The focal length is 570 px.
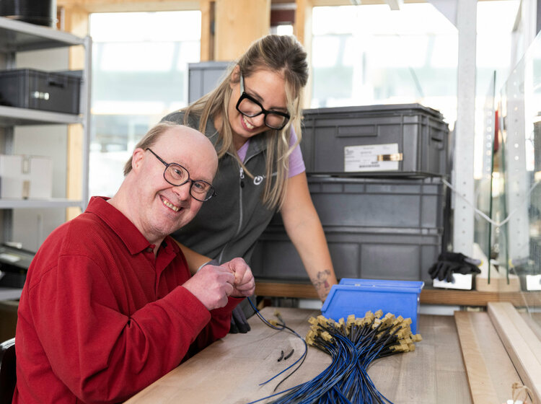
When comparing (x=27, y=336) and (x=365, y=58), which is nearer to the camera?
(x=27, y=336)

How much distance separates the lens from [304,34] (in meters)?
4.36

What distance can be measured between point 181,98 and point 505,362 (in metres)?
4.34

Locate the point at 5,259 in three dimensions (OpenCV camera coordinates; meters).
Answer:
(-1.38, 0.30, 2.98)

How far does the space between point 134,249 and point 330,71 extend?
12.3 ft

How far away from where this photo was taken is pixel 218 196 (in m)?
1.63

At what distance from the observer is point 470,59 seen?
2.01m

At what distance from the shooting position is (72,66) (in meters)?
4.81

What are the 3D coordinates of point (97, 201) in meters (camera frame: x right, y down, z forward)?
(-0.34, 0.00, 1.14)

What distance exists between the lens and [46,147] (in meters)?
3.79

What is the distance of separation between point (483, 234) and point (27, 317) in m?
1.91

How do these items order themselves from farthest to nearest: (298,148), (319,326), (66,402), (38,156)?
(38,156)
(298,148)
(319,326)
(66,402)

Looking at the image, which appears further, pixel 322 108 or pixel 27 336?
pixel 322 108

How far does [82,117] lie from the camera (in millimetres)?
3318

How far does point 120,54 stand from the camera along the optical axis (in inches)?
207

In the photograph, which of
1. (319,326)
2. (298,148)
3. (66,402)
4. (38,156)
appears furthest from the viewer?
(38,156)

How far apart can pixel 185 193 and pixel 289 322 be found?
2.02 ft

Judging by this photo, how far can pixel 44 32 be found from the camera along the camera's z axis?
316 centimetres

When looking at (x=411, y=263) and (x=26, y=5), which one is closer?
(x=411, y=263)

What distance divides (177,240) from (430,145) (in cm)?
97

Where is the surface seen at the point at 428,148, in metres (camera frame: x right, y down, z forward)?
(0.55, -0.18, 1.98)

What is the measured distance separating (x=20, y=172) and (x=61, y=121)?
0.38m

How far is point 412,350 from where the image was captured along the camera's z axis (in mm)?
1293
